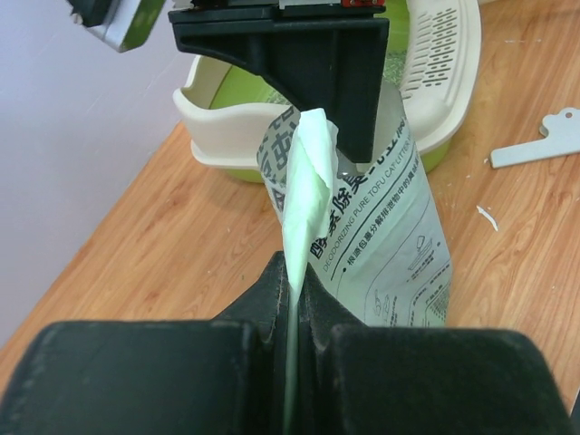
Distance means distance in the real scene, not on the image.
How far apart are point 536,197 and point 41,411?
41.2 centimetres

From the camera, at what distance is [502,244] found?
0.338 m

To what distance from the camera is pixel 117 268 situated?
57.1 centimetres

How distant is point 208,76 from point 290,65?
0.369 m

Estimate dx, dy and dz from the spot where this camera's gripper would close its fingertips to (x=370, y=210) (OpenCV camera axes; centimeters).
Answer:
(3.8, -2.4, 2.9)

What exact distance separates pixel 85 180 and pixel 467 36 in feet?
2.025

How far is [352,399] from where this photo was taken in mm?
30

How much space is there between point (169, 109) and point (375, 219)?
0.626 meters

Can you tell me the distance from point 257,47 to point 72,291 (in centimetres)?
59.1

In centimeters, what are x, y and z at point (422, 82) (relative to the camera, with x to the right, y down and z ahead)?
(13.1, -14.3, 36.3)

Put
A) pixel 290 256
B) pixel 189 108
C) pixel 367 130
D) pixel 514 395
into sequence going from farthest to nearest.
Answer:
pixel 189 108, pixel 367 130, pixel 290 256, pixel 514 395

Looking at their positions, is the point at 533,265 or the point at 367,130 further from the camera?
the point at 533,265

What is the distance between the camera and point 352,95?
18.4cm

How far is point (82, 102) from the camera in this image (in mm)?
576

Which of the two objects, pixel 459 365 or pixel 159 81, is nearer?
pixel 459 365

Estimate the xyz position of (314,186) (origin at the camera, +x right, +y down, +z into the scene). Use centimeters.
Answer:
(0.6, -1.2, 12.1)

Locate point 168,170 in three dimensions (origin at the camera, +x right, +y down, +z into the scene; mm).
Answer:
(-232, -91, 643)

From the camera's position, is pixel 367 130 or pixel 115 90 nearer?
pixel 367 130

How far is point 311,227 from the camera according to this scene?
0.119 m

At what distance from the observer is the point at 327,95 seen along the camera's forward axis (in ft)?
0.610

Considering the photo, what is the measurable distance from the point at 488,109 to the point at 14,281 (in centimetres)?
75.7

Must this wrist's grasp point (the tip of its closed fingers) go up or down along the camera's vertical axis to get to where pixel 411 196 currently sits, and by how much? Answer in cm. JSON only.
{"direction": "up", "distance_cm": 3.2}

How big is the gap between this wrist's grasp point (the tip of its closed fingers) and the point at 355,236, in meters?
0.042

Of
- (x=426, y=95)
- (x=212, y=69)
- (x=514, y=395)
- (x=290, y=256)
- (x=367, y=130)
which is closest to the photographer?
(x=514, y=395)

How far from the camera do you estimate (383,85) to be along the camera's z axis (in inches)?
7.80

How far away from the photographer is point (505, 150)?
14.70 inches

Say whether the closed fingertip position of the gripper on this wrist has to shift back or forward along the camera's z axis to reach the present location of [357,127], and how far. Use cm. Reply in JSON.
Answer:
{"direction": "forward", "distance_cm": 4.7}
